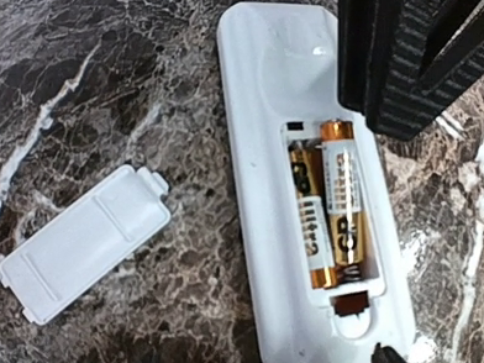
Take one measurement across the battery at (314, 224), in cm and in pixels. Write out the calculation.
Real size: about 4.4 cm
Edges: (303, 144), (323, 288)
Size in the image = sqrt((323 - 303)^2 + (288 - 144)^2) = 145 px
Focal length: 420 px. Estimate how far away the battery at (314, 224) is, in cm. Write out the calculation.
Depth = focal length * real size / size in the image = 420 * 4.4 / 145 = 12.7 cm
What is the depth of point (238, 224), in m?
0.136
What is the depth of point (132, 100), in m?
0.146
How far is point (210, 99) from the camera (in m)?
0.152
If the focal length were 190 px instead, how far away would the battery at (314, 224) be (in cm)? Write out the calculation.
Depth = focal length * real size / size in the image = 190 * 4.4 / 145 = 5.8 cm
